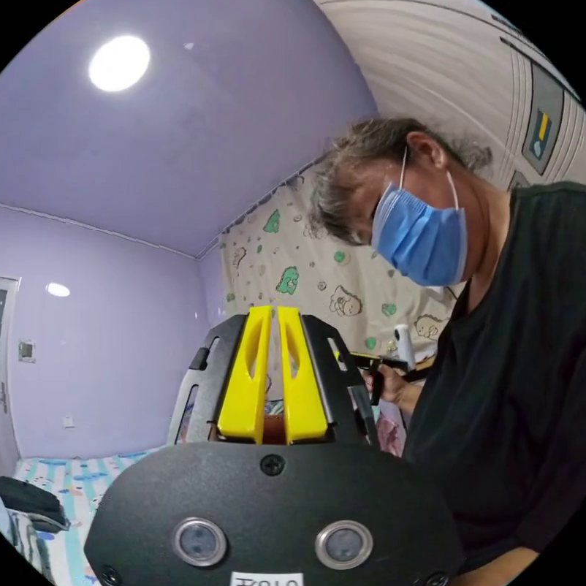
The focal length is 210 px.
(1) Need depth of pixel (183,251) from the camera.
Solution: Roughly 306.8 centimeters from the viewpoint.
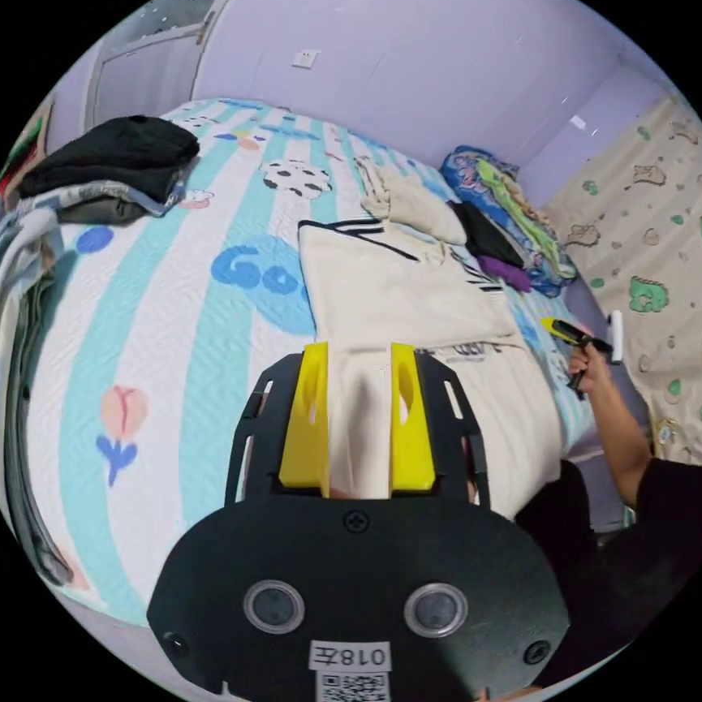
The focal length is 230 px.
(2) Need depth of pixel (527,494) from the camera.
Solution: Roughly 41.6 centimeters from the viewpoint.
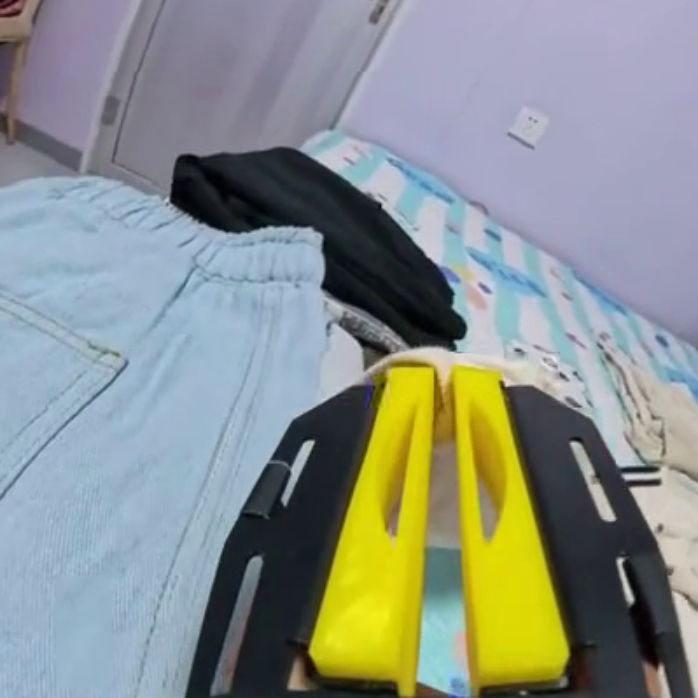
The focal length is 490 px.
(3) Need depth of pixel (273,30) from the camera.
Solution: Roughly 182.8 centimeters from the viewpoint.
